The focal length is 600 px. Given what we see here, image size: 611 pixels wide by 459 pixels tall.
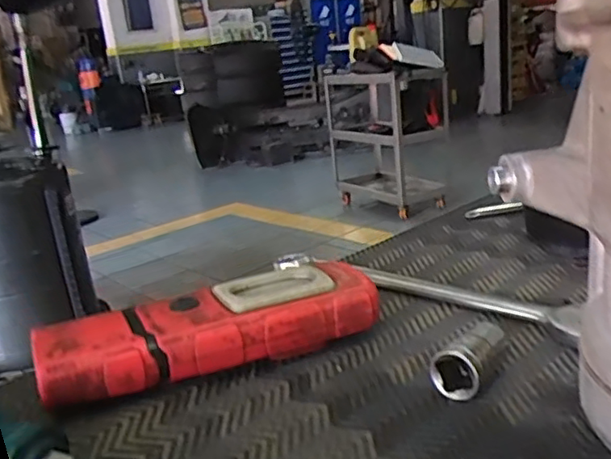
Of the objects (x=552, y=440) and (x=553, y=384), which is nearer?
(x=552, y=440)

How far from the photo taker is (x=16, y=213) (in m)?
1.690

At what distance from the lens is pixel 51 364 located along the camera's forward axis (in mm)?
238

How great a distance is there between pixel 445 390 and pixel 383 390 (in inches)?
1.04

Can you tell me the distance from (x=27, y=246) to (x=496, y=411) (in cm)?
171.4

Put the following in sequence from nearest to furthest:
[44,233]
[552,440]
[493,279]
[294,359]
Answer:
[552,440]
[294,359]
[493,279]
[44,233]

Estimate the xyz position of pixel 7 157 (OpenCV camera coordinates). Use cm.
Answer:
(-86.1, -20.6, 174.8)

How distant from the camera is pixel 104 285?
2739 millimetres

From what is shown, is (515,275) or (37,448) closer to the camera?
(37,448)

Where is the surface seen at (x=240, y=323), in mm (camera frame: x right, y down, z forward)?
(-29, 41, 266)

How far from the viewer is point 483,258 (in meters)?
0.394

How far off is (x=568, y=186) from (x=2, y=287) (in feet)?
5.869

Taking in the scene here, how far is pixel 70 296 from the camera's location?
183.6cm

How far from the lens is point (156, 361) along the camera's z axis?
0.252m

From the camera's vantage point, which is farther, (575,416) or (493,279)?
(493,279)

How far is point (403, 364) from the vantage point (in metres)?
0.279

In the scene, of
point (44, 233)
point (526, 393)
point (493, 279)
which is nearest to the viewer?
point (526, 393)

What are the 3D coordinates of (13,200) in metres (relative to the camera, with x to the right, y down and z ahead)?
(-0.811, -0.082, 1.678)

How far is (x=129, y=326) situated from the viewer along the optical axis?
0.851 feet

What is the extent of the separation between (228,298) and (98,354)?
0.063 meters

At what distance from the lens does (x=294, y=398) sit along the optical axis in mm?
255

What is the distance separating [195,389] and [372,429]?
79mm

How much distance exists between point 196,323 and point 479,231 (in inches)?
9.99
